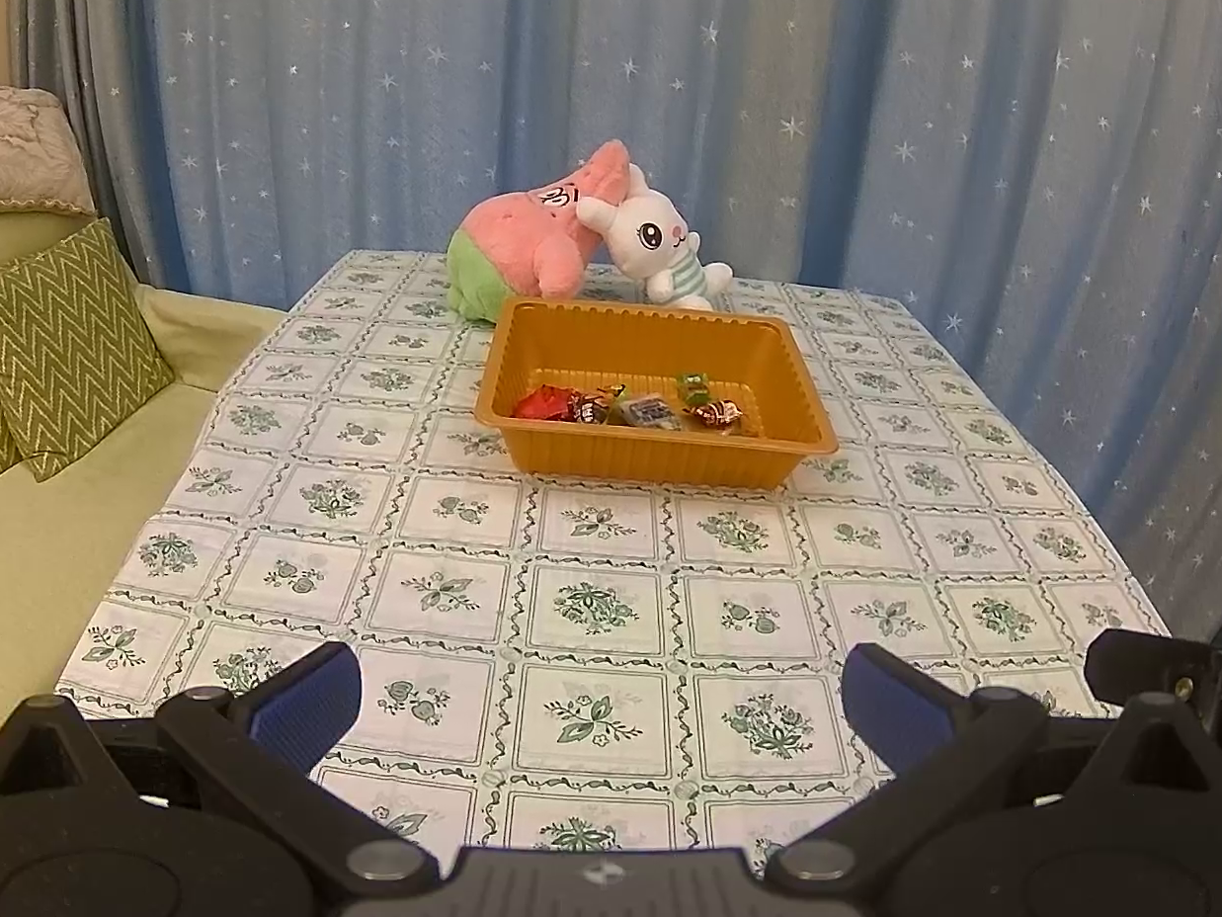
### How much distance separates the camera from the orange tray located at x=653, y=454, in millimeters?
About 555 millimeters

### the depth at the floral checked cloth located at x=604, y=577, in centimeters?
About 49.5 centimeters

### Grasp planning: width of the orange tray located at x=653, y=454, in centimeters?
About 27.6 centimeters

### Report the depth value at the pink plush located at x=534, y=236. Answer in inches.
About 28.9 inches

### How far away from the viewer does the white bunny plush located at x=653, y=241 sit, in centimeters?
About 76.9 centimeters

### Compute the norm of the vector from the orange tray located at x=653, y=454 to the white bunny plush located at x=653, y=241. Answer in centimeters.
About 31.7 centimeters

